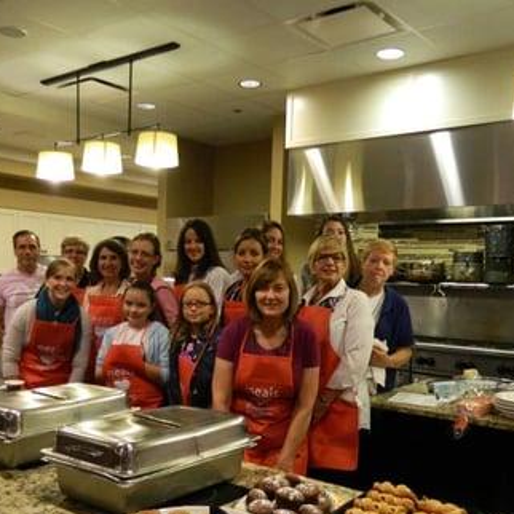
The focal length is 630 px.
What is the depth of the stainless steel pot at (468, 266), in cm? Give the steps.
Opposite edges: (450, 266), (483, 266)
True size ≈ 24.9 cm
Size in the image = 483 − 450 = 33 px
Distance = focal length × true size ÷ size in the image = 630 × 24.9 ÷ 33 = 475.4 cm
